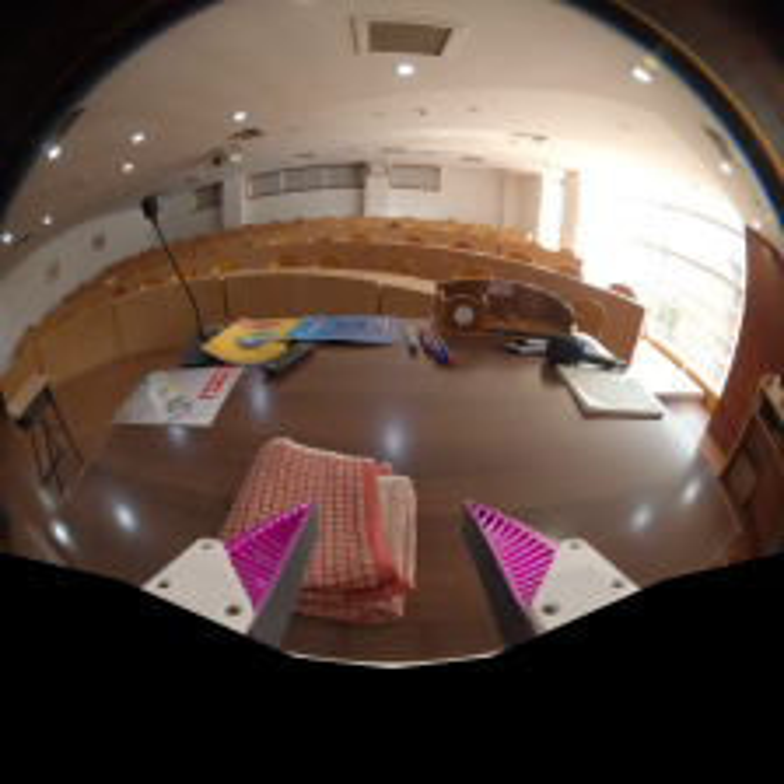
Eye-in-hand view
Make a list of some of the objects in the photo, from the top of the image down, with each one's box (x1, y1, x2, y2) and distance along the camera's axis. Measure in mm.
black gooseneck microphone: [140, 196, 220, 368], 618 mm
wooden desk organizer: [434, 280, 574, 336], 754 mm
blue booklet: [287, 315, 399, 343], 786 mm
yellow paper folder: [203, 318, 301, 364], 777 mm
black microphone: [546, 336, 626, 371], 664 mm
black remote control: [262, 343, 315, 374], 645 mm
white notebook: [556, 364, 665, 420], 548 mm
white paper magazine: [112, 368, 242, 427], 498 mm
red checkered cloth: [220, 438, 416, 623], 235 mm

